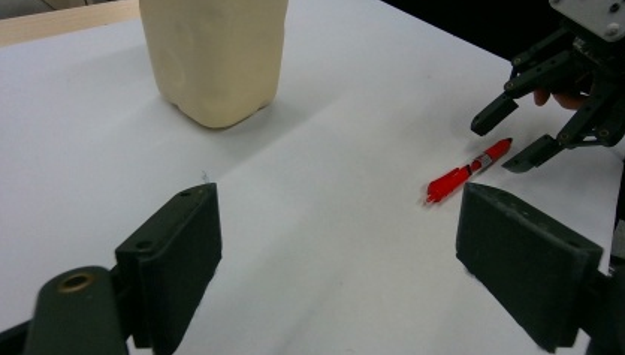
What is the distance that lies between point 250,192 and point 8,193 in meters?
0.146

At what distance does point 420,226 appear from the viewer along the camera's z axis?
0.239m

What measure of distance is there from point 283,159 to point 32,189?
0.541 ft

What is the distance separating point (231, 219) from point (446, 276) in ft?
0.485

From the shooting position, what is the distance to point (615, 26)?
0.211 metres

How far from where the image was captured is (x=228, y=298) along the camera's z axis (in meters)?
0.181

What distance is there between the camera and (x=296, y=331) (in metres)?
0.175

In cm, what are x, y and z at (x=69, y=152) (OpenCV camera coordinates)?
(-17.1, -1.8, 22.8)

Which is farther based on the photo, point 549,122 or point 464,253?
point 549,122

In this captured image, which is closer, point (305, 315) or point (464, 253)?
point (464, 253)

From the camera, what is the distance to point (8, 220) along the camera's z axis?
18.7cm

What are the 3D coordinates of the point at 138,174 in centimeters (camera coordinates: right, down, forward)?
(-12.1, -0.2, 22.5)

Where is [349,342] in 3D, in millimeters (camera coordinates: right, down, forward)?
(20, 90, 176)

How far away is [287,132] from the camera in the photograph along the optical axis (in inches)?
11.16

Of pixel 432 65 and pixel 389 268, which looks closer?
pixel 389 268

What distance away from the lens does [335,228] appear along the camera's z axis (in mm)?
225

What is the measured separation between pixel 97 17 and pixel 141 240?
449 millimetres

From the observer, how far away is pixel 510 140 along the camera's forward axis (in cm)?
31.7

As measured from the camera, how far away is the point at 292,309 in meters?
0.183

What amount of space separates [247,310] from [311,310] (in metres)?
0.036

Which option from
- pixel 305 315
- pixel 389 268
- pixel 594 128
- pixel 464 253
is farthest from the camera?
pixel 594 128

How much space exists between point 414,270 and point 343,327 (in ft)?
0.211

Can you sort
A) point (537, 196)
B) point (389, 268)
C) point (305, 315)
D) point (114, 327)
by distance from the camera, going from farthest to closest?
point (537, 196), point (389, 268), point (305, 315), point (114, 327)
